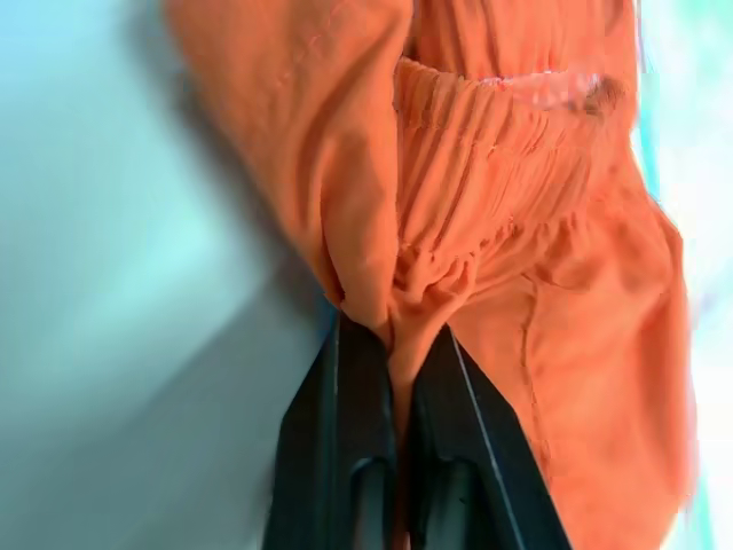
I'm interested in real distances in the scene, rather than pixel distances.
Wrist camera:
Prompt: Calculate the distance from pixel column 451, row 400 to pixel column 403, row 434.
Response: 0.009 m

Prompt: Is pixel column 158, row 207 at less than 0.11 m from the camera?
a) No
b) Yes
Response: b

Prompt: Please tell me the depth of pixel column 403, row 434 as seen from the camera.
a) 0.015 m
b) 0.032 m
c) 0.067 m
Response: c

Prompt: Let me check the distance from pixel column 359, row 317 to pixel column 220, row 76.
a) 0.043 m
b) 0.091 m
Response: a

Prompt: How far off is pixel column 511, row 134 from pixel column 158, row 207?
a) 0.041 m
b) 0.069 m
Response: b

